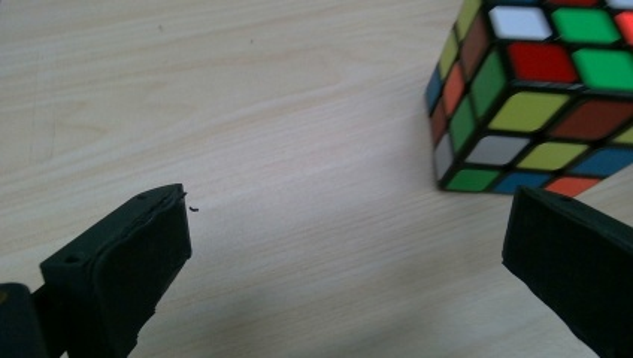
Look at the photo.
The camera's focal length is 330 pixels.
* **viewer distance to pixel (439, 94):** 13.7 centimeters
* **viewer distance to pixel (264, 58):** 17.2 centimeters
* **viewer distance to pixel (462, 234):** 12.5 centimeters
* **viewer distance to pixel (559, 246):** 7.1 centimeters
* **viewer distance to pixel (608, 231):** 6.3 centimeters
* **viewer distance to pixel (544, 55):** 8.9 centimeters
